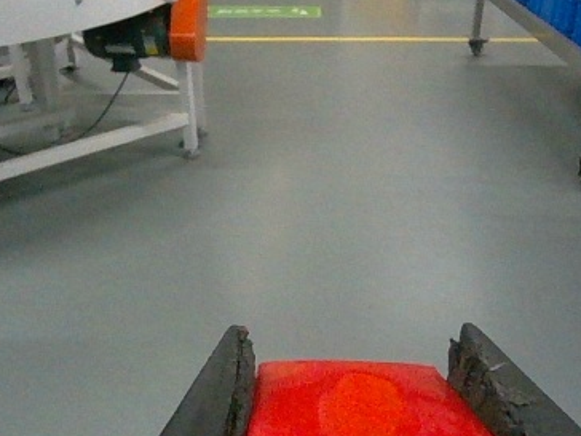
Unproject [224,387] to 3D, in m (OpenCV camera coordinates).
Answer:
(-0.008, 0.021, 0.081)

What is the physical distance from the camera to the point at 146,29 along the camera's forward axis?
2024 mm

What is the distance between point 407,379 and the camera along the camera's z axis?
9.0 cm

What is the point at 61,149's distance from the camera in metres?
2.090

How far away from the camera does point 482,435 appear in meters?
0.081

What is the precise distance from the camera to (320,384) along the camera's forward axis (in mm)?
87

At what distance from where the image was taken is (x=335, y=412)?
0.265ft

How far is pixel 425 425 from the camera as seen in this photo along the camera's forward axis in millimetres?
79

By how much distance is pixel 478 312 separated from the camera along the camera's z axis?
1662mm

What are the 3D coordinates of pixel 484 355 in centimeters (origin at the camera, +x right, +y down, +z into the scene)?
(2.7, 1.9, 9.0)

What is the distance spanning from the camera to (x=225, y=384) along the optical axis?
3.21 inches
